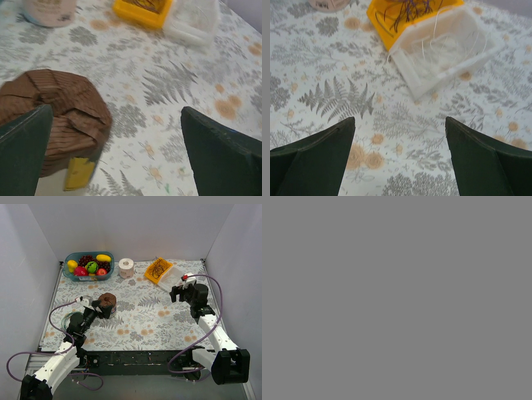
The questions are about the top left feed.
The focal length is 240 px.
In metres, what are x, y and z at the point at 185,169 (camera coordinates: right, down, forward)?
(0.081, 0.105, 0.368)

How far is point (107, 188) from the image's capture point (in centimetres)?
31.5

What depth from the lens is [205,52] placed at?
58.2 centimetres

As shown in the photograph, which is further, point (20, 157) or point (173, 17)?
point (173, 17)

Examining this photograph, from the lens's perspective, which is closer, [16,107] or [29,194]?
[29,194]

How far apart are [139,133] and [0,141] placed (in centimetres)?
30.3

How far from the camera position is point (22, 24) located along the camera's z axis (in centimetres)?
45.0

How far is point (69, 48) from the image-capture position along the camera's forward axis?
17.66 inches

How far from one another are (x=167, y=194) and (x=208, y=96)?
0.23 m

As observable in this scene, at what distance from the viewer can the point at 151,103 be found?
0.43 metres

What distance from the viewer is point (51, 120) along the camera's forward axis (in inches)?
6.02

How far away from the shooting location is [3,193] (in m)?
0.09

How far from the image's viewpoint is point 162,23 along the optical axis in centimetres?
53.8

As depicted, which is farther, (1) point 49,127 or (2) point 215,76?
(2) point 215,76

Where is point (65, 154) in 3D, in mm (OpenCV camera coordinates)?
(-51, 44, 189)

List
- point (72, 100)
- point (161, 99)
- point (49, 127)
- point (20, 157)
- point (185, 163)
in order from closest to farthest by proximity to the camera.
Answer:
point (20, 157) < point (49, 127) < point (72, 100) < point (185, 163) < point (161, 99)

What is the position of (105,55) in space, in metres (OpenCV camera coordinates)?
(-0.050, -0.084, 0.469)

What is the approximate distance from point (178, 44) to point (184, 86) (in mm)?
134

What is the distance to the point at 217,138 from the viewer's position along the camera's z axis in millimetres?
99

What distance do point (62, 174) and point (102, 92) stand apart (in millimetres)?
214

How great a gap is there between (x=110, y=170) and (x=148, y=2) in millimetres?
431

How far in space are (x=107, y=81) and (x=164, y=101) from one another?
4.25 inches

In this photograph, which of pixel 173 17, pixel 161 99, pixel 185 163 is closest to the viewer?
pixel 185 163
